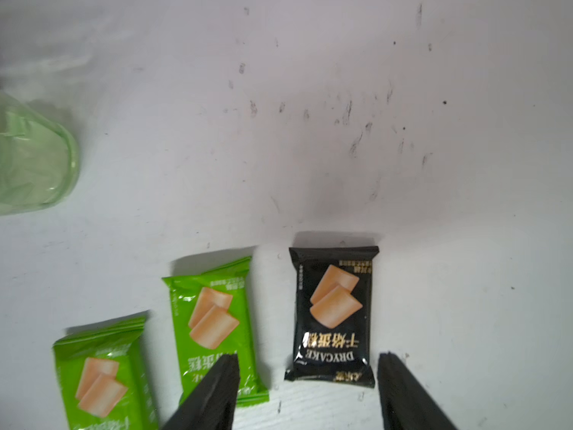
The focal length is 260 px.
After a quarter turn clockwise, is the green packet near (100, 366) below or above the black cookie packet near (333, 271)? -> above
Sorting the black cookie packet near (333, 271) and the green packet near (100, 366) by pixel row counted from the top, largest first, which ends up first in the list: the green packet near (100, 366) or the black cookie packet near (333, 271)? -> the green packet
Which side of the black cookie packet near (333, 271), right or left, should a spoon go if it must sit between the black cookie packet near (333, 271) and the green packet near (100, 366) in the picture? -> left
